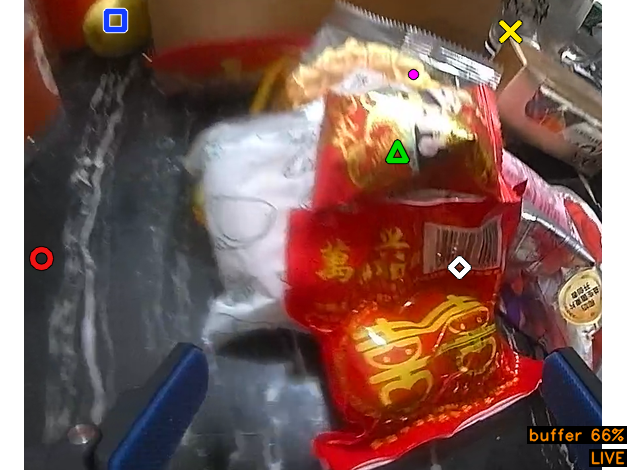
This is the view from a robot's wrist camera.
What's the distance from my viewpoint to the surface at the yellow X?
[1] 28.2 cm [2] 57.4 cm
1
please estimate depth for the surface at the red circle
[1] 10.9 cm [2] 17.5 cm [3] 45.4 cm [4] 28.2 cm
2
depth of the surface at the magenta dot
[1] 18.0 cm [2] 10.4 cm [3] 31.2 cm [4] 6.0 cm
1
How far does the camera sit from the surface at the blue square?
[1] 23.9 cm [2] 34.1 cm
1
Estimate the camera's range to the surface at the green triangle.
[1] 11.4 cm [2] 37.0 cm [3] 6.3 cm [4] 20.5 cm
1
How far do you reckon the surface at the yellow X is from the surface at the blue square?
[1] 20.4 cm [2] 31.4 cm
2
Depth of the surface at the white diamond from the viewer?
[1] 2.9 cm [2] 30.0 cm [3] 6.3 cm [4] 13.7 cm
4
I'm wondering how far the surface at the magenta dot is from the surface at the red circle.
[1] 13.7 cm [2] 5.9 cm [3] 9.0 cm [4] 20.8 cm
4
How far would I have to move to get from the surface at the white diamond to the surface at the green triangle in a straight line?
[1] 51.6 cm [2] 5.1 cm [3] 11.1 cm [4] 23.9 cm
2
